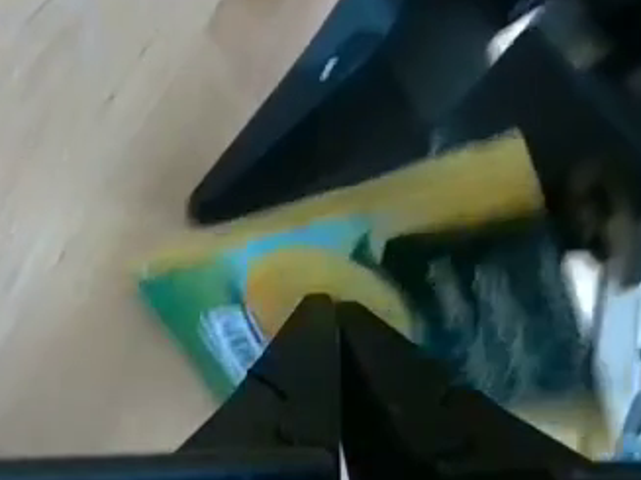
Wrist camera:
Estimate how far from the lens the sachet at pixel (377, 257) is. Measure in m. 0.099 meters
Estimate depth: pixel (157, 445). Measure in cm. 12.4 centimeters
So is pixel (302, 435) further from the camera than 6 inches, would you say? nope
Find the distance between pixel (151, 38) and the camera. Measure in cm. 12.7 centimeters
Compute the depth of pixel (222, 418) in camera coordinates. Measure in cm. 6.6 centimeters
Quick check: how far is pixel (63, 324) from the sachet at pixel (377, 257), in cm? 5.6 centimeters
